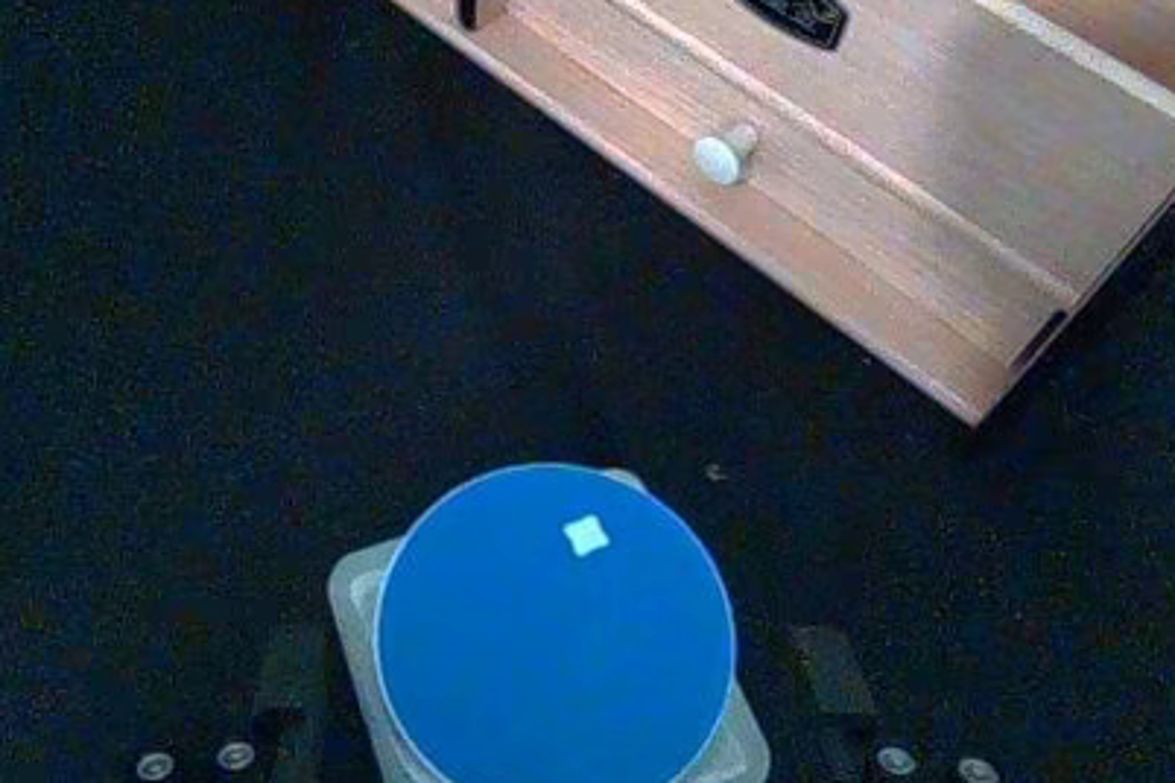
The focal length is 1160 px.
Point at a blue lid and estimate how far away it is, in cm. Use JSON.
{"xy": [553, 623], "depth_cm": 17.0}
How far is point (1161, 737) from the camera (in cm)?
22.3
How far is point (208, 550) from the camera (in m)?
0.233
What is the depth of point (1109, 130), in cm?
19.7
